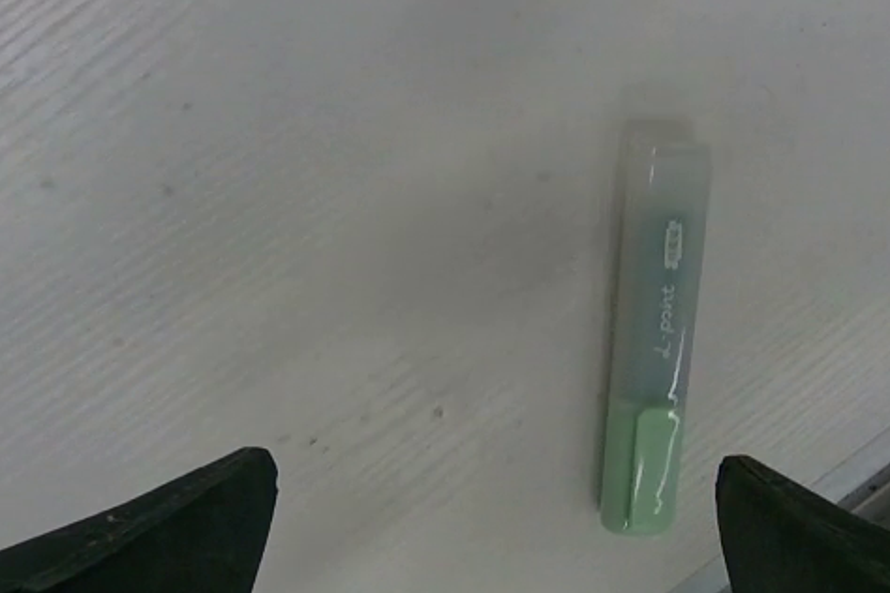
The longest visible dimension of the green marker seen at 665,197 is 12.0 cm.
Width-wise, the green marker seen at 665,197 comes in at 2.2 cm.
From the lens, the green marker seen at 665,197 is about 20.1 cm away.
